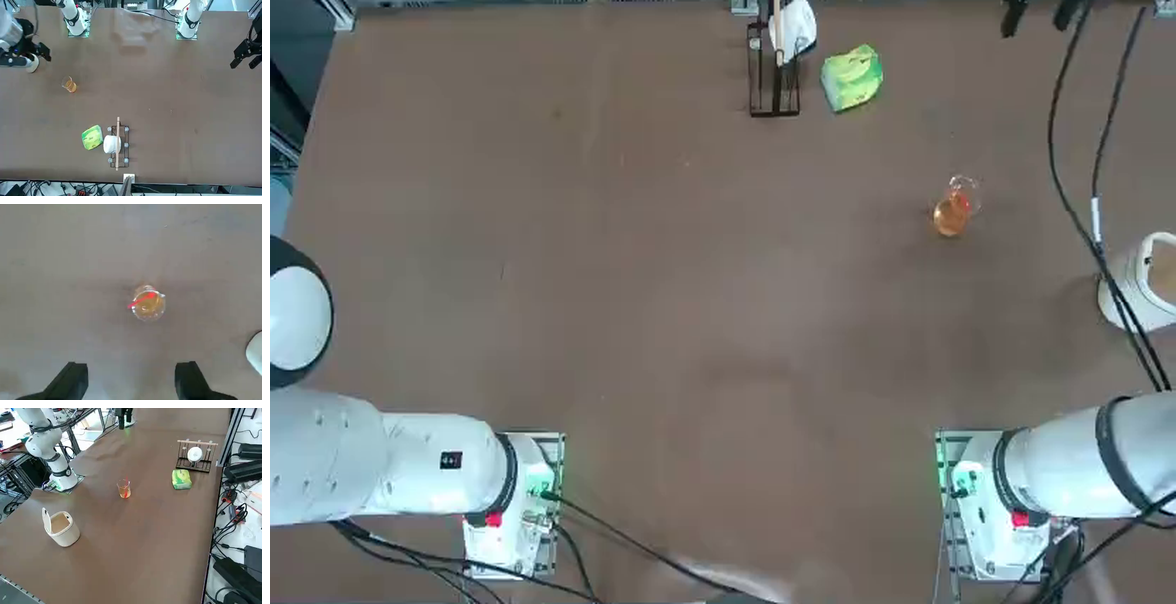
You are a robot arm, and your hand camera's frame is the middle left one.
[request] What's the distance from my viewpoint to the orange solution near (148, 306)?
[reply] around 20.9 inches
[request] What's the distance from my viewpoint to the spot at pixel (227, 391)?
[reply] around 26.2 inches
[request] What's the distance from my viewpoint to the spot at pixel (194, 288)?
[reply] around 22.3 inches
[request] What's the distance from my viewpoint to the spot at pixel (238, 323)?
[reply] around 23.5 inches
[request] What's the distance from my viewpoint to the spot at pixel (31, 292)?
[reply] around 22.4 inches
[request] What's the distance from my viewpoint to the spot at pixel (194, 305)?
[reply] around 22.8 inches
